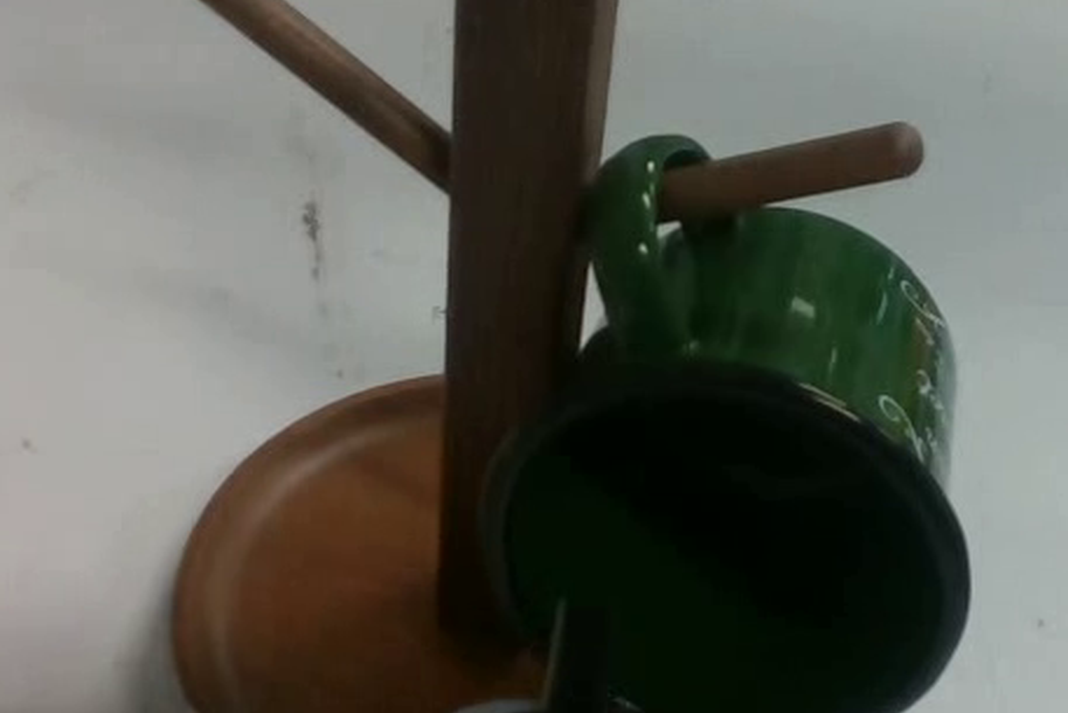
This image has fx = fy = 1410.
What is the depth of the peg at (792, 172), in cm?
25.3
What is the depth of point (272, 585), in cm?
33.8
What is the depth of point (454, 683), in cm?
32.6
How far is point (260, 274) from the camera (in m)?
0.448
